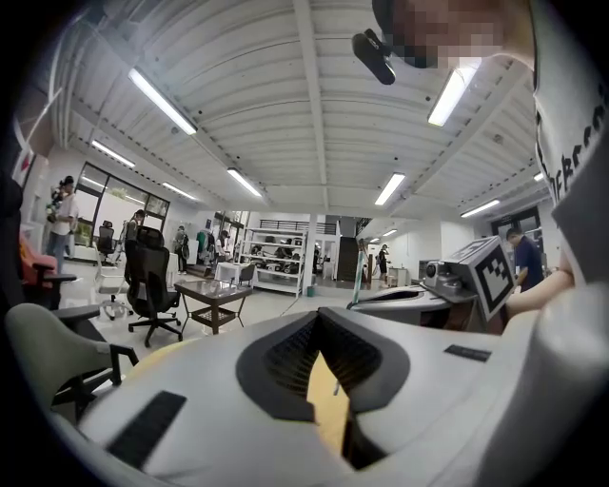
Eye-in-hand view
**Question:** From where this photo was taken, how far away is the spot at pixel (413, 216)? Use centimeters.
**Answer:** about 393cm

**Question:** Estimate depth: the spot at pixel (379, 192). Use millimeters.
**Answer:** about 3053mm

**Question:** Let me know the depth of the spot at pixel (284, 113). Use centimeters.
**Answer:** about 145cm

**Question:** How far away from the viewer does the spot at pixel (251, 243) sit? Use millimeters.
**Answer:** about 3860mm

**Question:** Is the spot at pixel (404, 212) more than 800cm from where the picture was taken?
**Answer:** no

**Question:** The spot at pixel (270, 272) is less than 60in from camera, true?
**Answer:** no

